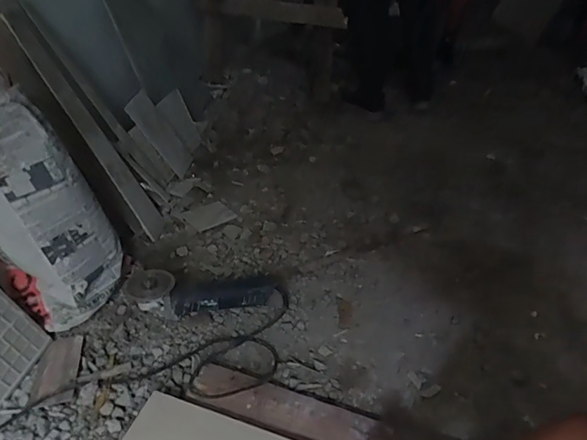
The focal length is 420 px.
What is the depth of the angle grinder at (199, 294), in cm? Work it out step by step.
Endpoints: (123, 291), (274, 299)
True size: about 32.9 cm
Size in pixels = sqrt((274 - 123)^2 + (299 - 291)^2) = 151 px
Depth = focal length * true size / size in pixels = 420 * 32.9 / 151 = 91.5 cm
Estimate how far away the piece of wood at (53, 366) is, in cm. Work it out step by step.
Endpoints: (63, 337), (49, 405)
True size: about 13.1 cm
Size in pixels = sqrt((63 - 49)^2 + (405 - 337)^2) = 69 px
Depth = focal length * true size / size in pixels = 420 * 13.1 / 69 = 79.7 cm
